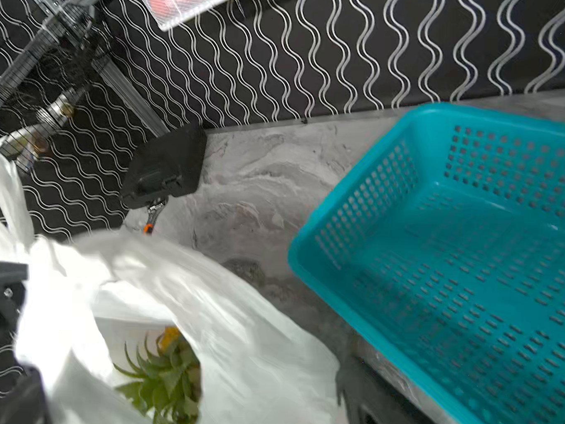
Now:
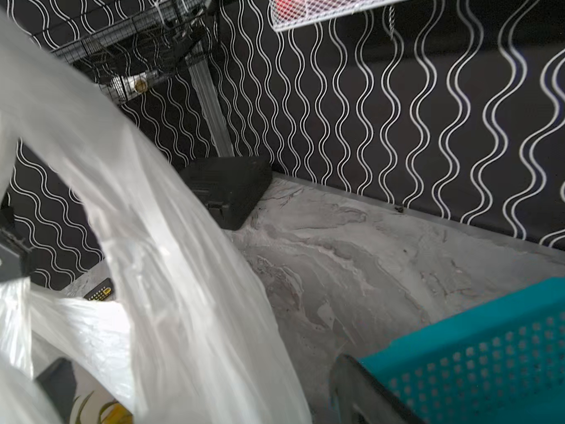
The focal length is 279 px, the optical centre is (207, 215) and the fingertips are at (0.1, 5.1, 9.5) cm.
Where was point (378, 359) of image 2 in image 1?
[304, 230]
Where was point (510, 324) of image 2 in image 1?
[364, 175]
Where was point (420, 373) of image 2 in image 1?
[328, 227]
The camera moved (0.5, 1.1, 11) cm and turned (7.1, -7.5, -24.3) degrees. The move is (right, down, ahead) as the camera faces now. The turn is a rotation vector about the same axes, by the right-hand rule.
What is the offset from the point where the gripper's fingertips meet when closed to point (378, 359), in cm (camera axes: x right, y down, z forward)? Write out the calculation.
Same point in image 1: (304, 230)
Lens distortion: small
With the camera's turn undone = (304, 230) rotated by (-7.1, 7.5, 24.3) degrees = (325, 316)
Shift in x = 325 - 378 = -53 px
Pixels from centre = 325 - 207 = 118 px
Depth = (focal length * move right - pixels from centre * move ahead) / shift = (279 * 0.5 - 118 * 11) / (-53) = (139.5 - 1298) / (-53) = -1158.5 / (-53) = 21.9 cm
Right of the camera: about 13.5 cm
Down from the camera: about 10.5 cm
Offset = (right, down, depth) - fingertips = (13.5, 10.5, 21.9) - (0.1, 5.1, 9.5) = (13.4, 5.4, 12.4) cm
Between the fingers? no
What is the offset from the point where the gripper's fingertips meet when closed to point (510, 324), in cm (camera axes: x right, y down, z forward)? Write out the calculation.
Same point in image 1: (364, 175)
Lens distortion: small
With the camera's turn undone = (364, 175) rotated by (-7.1, 7.5, 24.3) degrees = (412, 289)
Shift in x = 412 - 510 = -98 px
Pixels from centre = 412 - 207 = 205 px
Depth = (focal length * move right - pixels from centre * move ahead) / shift = (279 * 0.5 - 205 * 11) / (-98) = (139.5 - 2255) / (-98) = -2115.5 / (-98) = 21.6 cm
Right of the camera: about 23.5 cm
Down from the camera: about 7.9 cm
Offset = (right, down, depth) - fingertips = (23.5, 7.9, 21.6) - (0.1, 5.1, 9.5) = (23.4, 2.8, 12.1) cm
Between the fingers? no
